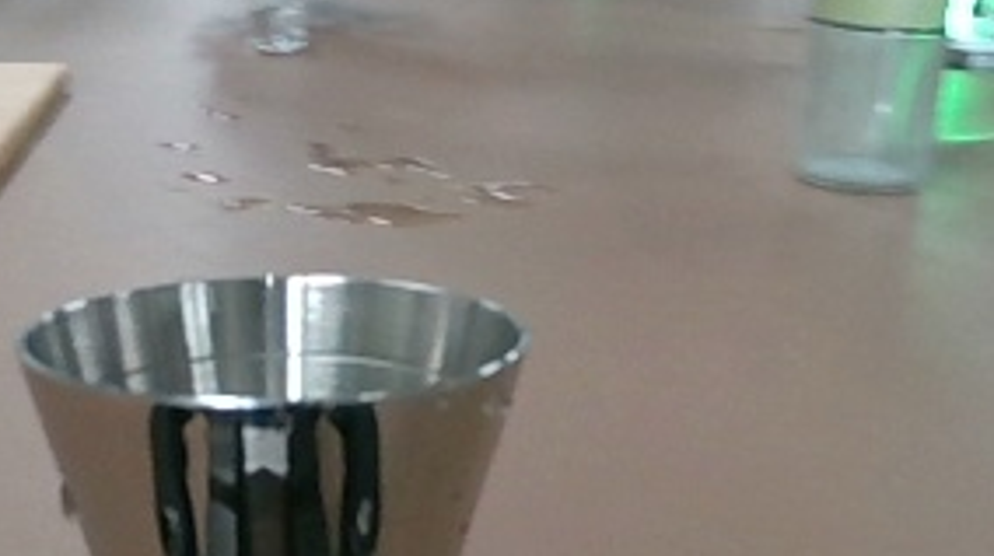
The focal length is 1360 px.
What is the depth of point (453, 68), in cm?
103.5
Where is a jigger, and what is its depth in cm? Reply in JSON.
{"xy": [274, 442], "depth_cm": 10.4}
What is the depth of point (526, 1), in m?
1.47
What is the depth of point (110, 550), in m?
0.11
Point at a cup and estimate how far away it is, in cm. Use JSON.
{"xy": [873, 82], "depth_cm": 68.6}
